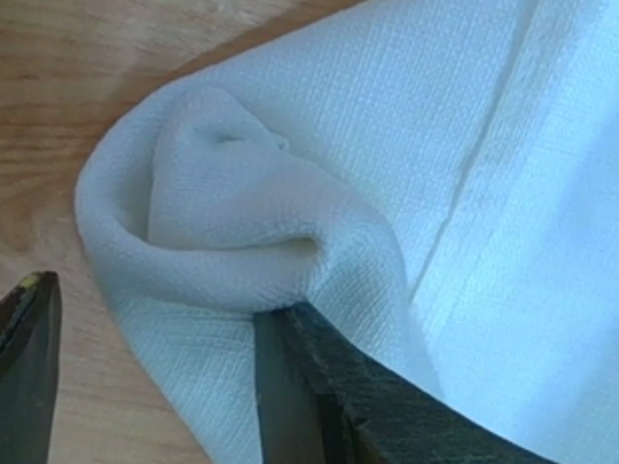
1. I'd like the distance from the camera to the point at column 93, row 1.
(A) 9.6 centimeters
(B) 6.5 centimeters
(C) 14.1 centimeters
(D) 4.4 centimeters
(C) 14.1 centimeters
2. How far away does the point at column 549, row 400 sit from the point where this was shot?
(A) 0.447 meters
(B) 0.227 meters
(B) 0.227 meters
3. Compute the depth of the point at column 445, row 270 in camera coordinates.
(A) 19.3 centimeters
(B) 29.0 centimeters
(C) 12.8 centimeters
(A) 19.3 centimeters
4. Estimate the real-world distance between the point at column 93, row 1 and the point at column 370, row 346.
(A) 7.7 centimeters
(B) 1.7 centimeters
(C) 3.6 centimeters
(A) 7.7 centimeters
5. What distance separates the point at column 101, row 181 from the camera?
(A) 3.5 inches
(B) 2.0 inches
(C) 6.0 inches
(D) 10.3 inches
(C) 6.0 inches
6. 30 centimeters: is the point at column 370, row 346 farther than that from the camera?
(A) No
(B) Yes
(A) No
